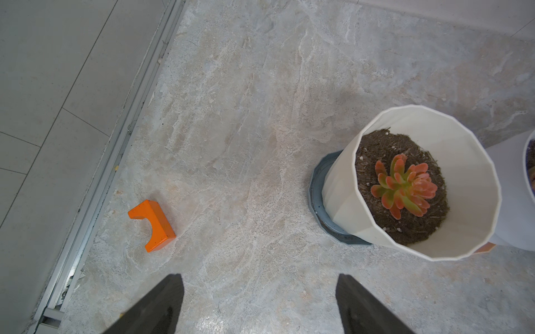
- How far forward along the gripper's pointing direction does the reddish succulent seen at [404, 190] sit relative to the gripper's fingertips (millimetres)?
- 103 millimetres
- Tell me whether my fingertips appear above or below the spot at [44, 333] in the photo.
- above
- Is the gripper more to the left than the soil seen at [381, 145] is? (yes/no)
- yes
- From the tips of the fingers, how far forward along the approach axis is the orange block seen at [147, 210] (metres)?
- 0.145 metres
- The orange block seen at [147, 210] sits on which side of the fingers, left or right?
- left
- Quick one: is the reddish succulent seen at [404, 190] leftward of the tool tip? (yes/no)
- no
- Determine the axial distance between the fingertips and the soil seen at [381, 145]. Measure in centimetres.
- 15.5 centimetres
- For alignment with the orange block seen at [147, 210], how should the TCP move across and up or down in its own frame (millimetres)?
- left 153 millimetres, down 67 millimetres
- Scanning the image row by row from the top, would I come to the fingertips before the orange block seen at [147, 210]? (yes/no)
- no
